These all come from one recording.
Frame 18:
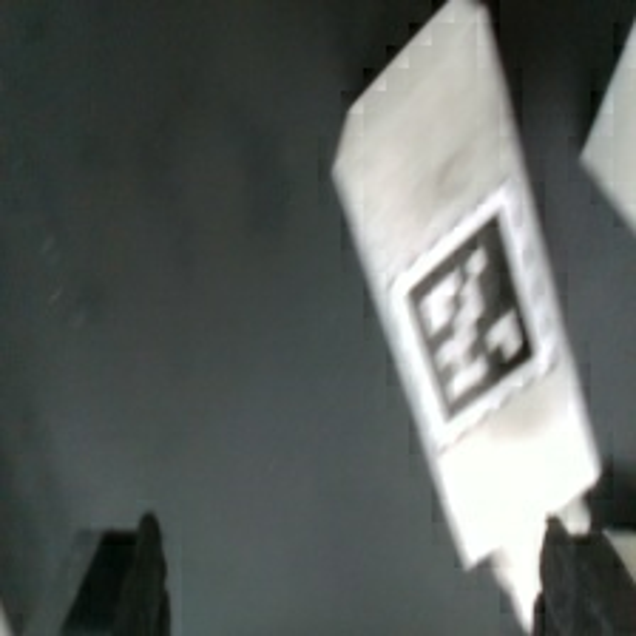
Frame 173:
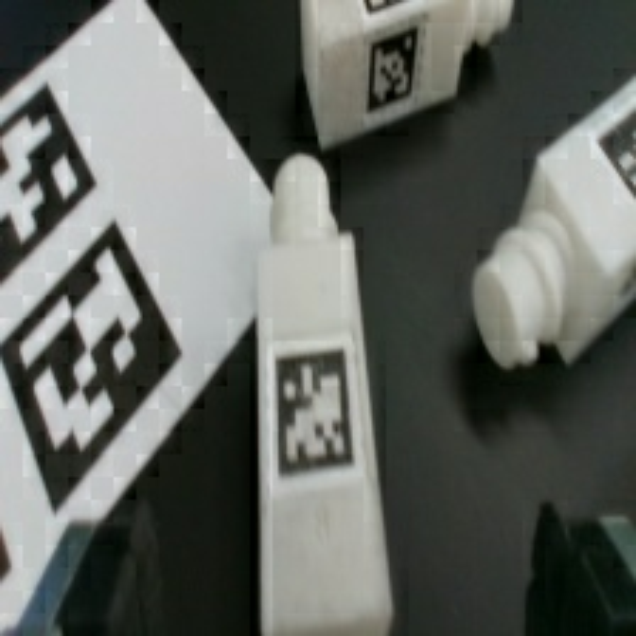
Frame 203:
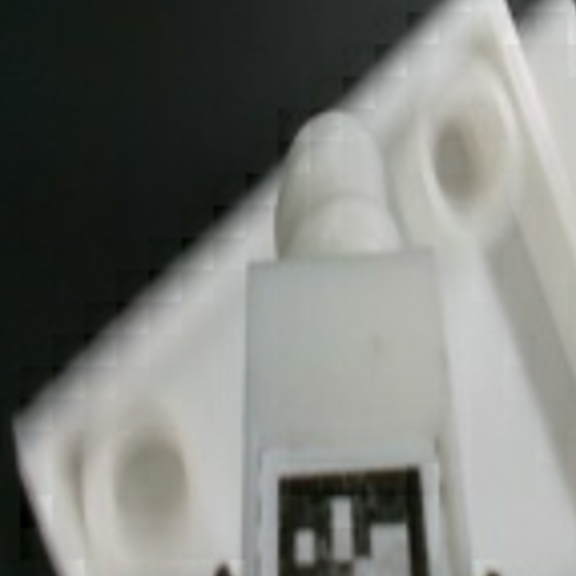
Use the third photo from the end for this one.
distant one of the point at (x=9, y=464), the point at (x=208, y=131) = point at (x=9, y=464)
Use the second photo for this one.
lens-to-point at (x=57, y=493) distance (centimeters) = 14
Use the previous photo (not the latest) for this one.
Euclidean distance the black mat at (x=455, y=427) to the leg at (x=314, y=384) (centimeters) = 6
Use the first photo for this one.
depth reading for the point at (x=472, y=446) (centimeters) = 10
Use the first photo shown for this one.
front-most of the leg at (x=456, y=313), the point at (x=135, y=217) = leg at (x=456, y=313)
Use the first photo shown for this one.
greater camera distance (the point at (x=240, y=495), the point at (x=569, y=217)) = point at (x=240, y=495)
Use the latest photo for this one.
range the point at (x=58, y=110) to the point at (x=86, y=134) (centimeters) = 1
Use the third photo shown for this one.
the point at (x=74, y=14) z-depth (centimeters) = 21
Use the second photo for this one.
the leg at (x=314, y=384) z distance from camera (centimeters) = 12
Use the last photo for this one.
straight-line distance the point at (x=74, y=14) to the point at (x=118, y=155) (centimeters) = 3
